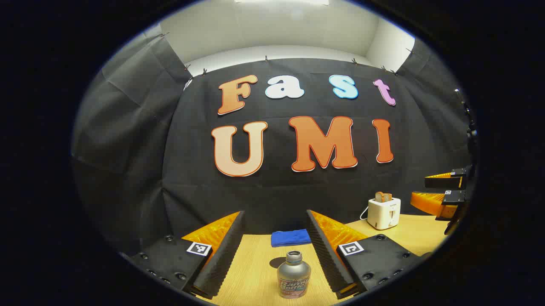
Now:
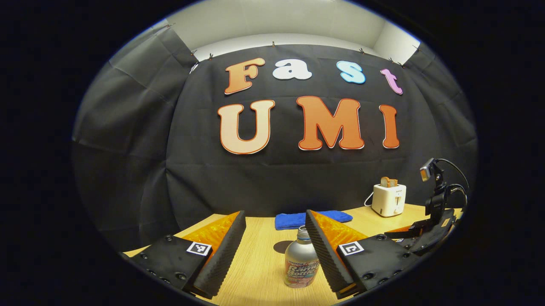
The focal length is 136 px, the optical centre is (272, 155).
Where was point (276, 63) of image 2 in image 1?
[269, 81]
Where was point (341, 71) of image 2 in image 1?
[334, 86]
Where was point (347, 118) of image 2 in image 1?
[340, 137]
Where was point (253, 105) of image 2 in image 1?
[245, 127]
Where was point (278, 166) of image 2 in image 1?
[272, 187]
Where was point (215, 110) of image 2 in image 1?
[209, 131]
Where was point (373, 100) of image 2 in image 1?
[366, 114]
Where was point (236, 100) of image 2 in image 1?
[229, 122]
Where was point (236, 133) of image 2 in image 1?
[230, 155]
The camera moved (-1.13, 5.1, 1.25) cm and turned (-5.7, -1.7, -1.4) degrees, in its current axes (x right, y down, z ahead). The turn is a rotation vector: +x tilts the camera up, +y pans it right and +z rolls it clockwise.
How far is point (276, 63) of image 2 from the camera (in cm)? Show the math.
In image 1: (269, 81)
Lens distortion: too large to triangulate
Depth ≈ 62.6 cm
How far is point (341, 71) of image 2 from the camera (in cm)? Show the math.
In image 1: (334, 86)
Lens distortion: too large to triangulate
Depth ≈ 58.0 cm
